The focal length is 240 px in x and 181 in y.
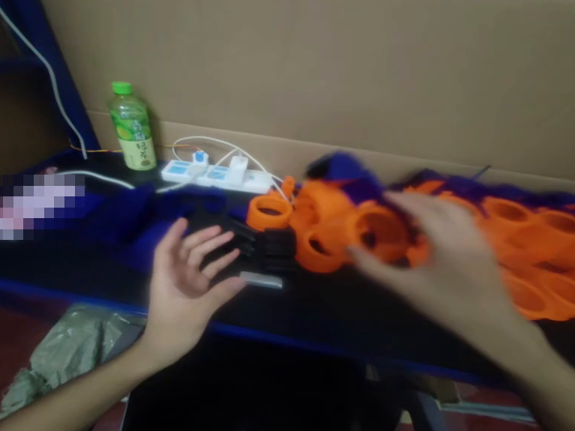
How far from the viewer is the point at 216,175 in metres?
0.463

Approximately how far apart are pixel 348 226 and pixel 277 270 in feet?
0.545

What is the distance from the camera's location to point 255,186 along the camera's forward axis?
483 millimetres

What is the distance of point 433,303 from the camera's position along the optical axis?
20.6 cm

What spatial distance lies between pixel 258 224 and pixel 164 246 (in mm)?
195

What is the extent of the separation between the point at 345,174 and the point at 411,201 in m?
0.065

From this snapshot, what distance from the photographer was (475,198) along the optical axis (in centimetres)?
49.3

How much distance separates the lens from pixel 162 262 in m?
0.222

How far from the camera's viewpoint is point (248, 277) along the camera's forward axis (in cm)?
34.4

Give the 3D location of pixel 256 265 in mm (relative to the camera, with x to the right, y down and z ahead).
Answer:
(-47, 96, 358)

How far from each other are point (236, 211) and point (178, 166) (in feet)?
0.591

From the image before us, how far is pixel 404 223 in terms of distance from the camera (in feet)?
0.812

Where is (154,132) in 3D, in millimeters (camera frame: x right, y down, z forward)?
(-266, -221, 431)

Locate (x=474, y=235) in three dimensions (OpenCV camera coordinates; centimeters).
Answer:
(14.1, 1.9, 21.4)

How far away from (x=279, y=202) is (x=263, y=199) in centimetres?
2.9

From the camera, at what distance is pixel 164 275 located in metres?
0.216

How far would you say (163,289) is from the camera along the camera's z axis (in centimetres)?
20.9

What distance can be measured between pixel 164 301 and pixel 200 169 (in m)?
0.344
